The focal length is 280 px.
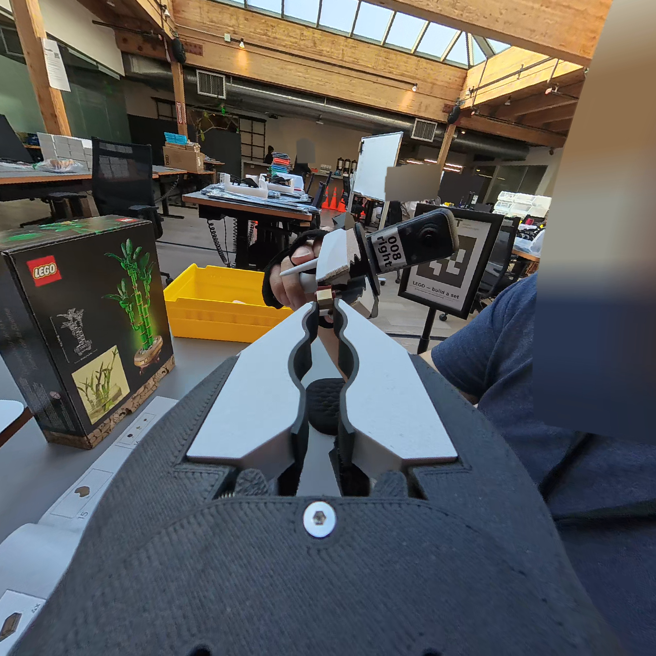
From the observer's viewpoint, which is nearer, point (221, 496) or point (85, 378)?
point (221, 496)

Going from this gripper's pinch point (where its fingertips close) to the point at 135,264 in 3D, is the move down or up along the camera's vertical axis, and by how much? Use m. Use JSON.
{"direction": "up", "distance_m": 0.074}

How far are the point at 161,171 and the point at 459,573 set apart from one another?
4892mm

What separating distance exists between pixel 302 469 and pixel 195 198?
5.560ft

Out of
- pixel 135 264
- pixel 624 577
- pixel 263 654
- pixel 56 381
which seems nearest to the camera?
pixel 263 654

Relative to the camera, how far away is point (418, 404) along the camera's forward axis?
0.08m

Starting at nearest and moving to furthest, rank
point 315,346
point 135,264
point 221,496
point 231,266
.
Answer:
point 221,496, point 135,264, point 315,346, point 231,266

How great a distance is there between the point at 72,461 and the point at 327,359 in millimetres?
434

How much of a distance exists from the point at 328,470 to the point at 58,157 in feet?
11.50

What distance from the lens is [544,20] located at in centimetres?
342.8

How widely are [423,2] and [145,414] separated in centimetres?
500.7

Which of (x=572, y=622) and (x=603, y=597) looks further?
(x=603, y=597)

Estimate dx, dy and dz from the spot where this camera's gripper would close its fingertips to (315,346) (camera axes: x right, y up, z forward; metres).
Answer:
(-0.030, -0.059, 0.512)

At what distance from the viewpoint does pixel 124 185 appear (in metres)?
2.07

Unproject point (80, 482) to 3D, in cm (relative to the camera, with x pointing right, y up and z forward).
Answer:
(-29.4, -18.3, 32.7)

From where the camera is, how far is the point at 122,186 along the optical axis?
2076mm

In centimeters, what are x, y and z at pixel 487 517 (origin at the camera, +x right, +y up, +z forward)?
(3.1, -3.7, 5.4)

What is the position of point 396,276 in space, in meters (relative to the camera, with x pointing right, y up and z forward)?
(0.900, 0.675, 3.634)

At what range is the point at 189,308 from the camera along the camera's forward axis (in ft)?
1.86

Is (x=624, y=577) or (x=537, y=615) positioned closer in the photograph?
(x=537, y=615)

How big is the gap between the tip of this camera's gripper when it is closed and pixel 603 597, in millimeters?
304

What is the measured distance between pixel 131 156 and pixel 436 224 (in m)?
2.67

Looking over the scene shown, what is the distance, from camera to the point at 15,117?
164.80 inches

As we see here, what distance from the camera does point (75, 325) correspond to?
310mm

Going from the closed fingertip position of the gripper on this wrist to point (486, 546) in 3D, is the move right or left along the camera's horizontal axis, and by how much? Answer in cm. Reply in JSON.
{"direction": "right", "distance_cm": 2.7}

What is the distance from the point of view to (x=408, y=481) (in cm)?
6.1

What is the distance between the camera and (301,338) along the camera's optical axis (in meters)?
0.10
